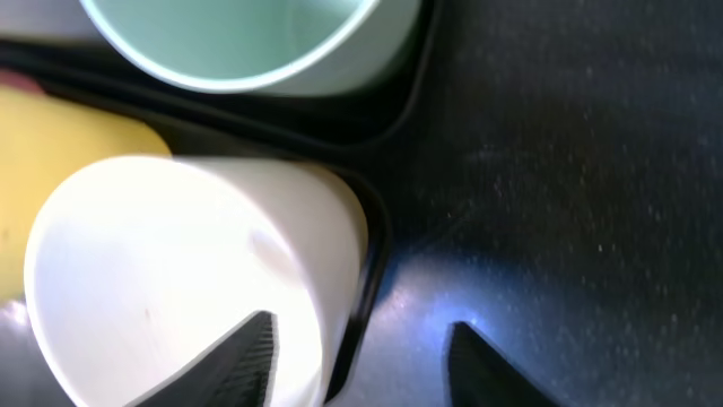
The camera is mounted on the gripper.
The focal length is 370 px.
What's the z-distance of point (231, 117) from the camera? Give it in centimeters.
16.3 cm
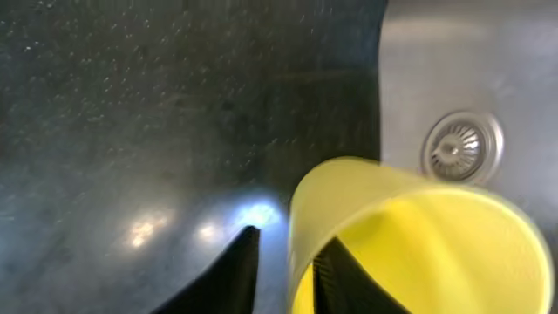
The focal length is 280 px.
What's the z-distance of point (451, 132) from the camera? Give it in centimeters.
17.3 cm
